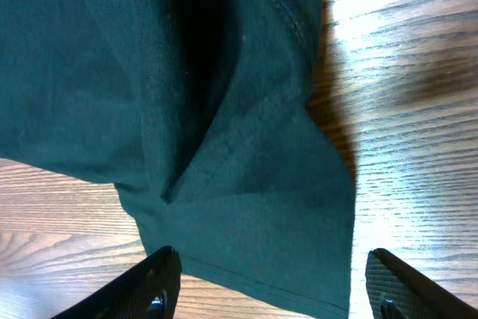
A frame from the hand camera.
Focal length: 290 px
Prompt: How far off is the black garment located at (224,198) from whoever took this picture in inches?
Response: 6.9

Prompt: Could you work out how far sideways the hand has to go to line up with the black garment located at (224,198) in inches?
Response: 1.2 left

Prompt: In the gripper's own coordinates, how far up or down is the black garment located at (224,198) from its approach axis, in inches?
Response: 1.0 down

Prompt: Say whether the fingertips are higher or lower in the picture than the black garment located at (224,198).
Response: lower

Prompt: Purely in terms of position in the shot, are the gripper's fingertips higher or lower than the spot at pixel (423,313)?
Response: higher

